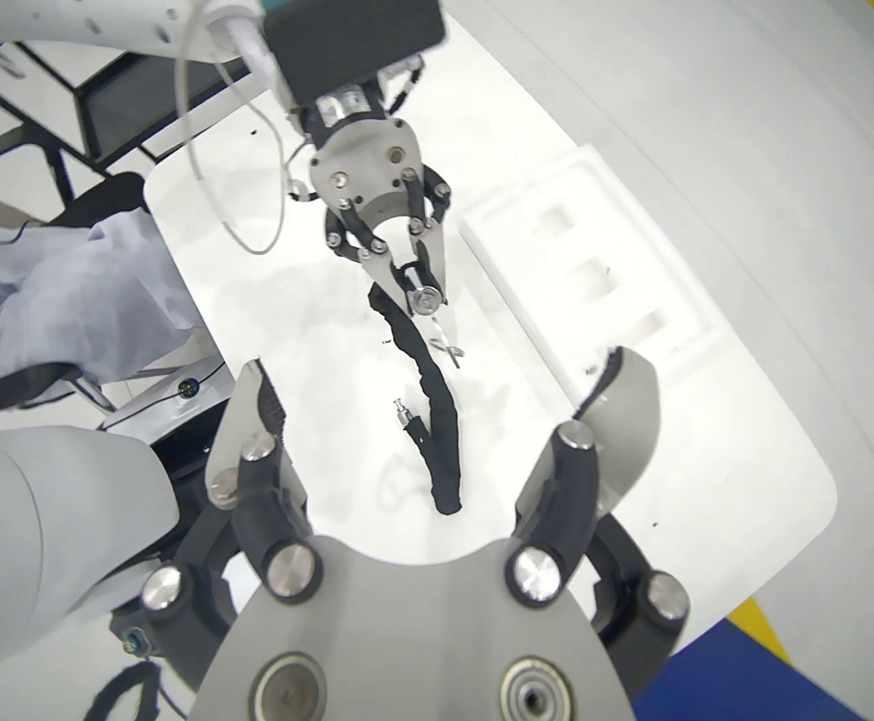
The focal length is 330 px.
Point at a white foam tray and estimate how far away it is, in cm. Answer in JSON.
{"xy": [587, 271], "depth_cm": 41.0}
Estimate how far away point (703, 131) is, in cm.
107.8
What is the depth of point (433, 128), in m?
0.487
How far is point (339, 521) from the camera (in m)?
0.417
